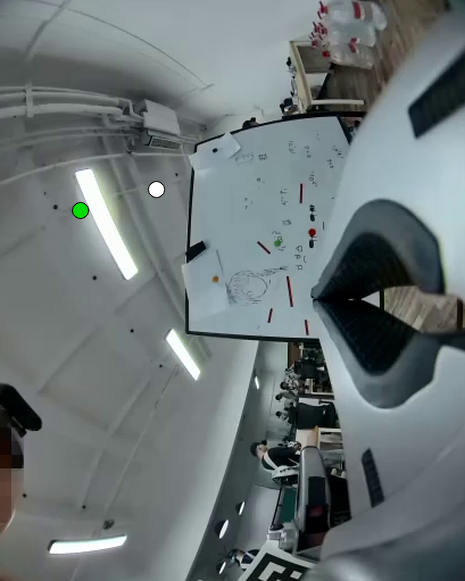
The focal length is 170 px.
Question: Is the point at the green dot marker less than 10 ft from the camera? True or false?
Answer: True.

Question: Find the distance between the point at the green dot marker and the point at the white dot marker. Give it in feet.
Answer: About 5.1 ft.

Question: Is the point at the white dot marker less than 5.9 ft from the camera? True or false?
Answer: False.

